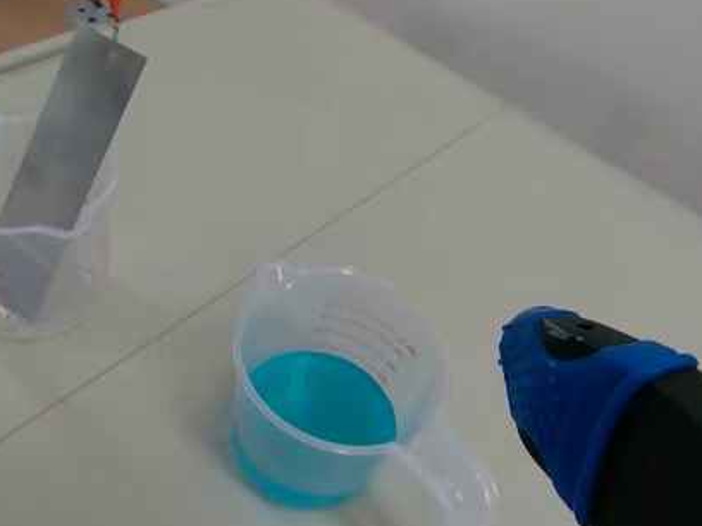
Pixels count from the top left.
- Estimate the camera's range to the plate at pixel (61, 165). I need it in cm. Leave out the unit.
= 33.6
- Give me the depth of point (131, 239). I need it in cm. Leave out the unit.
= 41.1
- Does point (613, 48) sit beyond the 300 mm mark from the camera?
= Yes.
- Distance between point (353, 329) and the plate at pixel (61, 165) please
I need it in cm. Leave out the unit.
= 17.0
